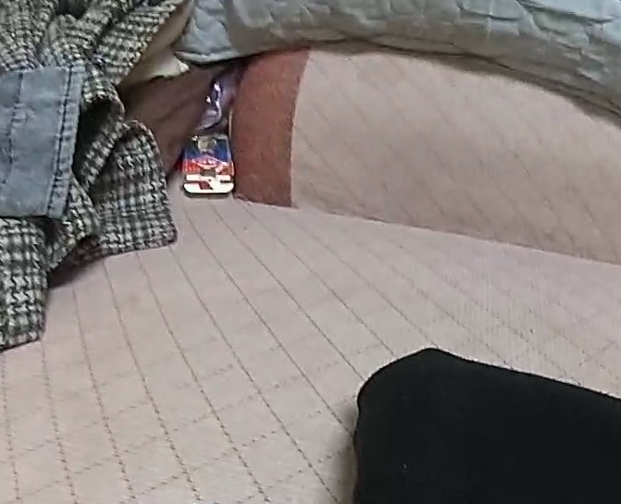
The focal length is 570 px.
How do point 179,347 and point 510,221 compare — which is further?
point 510,221

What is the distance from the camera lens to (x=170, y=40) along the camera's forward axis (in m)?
0.65

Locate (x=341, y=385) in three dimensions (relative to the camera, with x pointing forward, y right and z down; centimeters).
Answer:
(37.0, 2.0, 8.8)

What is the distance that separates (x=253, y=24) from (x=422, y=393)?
0.52m

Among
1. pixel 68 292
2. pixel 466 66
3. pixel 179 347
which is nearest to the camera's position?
pixel 179 347

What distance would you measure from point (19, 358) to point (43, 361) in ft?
0.07

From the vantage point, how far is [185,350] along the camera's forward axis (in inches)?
15.86

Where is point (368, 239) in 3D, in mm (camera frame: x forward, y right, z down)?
(573, 58, -13)

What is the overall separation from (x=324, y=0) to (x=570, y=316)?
0.42 meters

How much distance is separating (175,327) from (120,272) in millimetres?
114

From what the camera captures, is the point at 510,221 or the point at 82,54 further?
the point at 510,221

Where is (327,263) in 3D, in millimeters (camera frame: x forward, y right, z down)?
(521, 15, 10)

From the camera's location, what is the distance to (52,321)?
1.428 feet

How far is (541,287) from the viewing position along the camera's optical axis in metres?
0.49

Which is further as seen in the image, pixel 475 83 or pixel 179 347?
pixel 475 83

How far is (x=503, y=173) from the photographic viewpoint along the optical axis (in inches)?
23.25

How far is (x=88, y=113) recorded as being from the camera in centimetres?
49.9

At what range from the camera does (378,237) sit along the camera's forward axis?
578mm

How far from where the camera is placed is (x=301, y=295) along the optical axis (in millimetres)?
468

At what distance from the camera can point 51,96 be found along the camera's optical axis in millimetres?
473

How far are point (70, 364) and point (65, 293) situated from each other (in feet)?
0.35

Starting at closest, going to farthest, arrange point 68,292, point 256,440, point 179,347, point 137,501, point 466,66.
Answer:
1. point 137,501
2. point 256,440
3. point 179,347
4. point 68,292
5. point 466,66

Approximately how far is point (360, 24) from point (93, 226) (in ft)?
1.16
